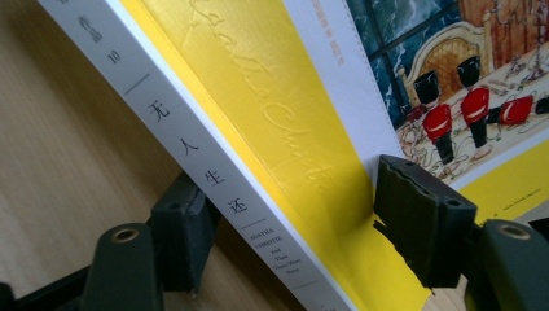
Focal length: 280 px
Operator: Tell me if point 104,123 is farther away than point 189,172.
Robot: Yep.
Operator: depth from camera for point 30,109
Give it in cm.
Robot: 10 centimeters.
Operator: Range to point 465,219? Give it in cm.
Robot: 7 centimeters.
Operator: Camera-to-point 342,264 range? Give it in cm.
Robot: 10 centimeters.
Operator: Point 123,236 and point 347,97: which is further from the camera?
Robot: Point 347,97.
